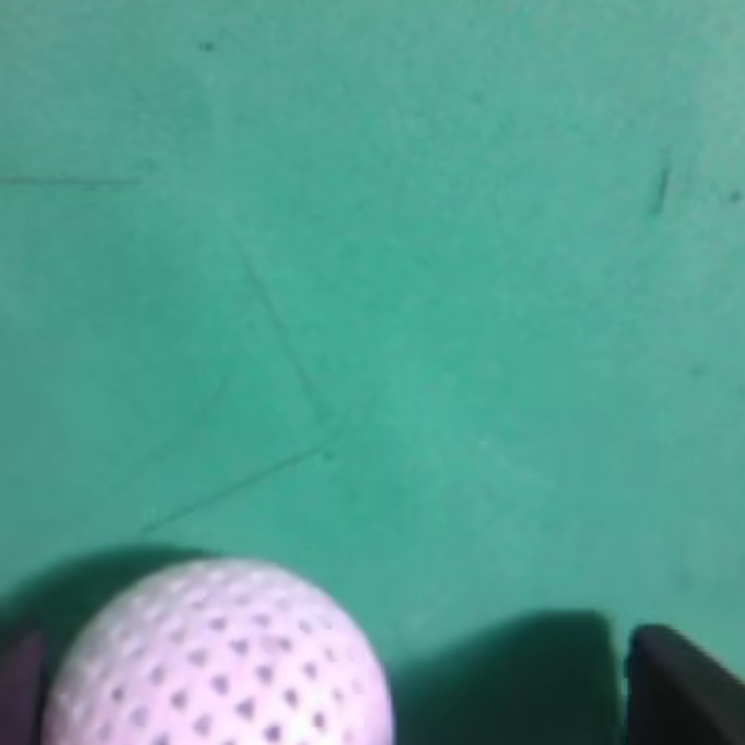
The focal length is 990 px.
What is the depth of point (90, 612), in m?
0.143
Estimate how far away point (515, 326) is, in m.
0.132
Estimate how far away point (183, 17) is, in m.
0.132
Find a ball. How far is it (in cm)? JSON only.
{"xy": [221, 723], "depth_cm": 10.5}
